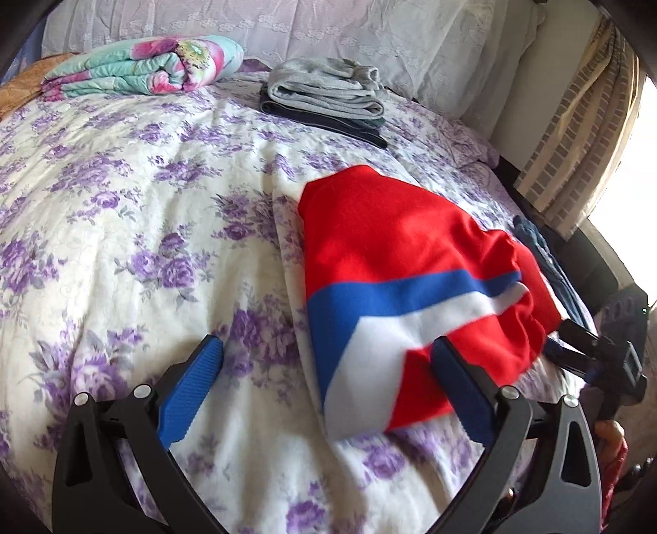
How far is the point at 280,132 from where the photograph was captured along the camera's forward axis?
0.325m

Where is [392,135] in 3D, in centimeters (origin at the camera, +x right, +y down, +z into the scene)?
(18.1, -36.7, 60.4)

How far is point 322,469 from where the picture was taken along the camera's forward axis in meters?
0.074

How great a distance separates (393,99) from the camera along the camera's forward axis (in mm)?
667

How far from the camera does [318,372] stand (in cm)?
10.1

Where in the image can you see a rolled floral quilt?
(144, 70)

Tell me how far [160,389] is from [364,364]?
77 millimetres

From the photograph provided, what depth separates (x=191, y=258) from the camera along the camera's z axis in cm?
12.8

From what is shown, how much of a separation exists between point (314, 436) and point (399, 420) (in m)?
0.034

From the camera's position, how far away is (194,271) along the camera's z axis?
0.124 meters

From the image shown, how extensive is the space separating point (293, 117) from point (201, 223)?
1.145 ft

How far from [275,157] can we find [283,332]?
199 millimetres

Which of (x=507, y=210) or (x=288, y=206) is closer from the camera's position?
(x=288, y=206)

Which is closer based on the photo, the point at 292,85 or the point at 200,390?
the point at 200,390

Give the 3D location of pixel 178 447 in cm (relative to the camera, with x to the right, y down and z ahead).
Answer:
(-5.3, 6.4, 6.2)

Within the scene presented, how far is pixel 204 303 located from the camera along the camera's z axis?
0.366ft

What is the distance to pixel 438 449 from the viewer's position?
3.58 inches

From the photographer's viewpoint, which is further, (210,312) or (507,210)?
(507,210)
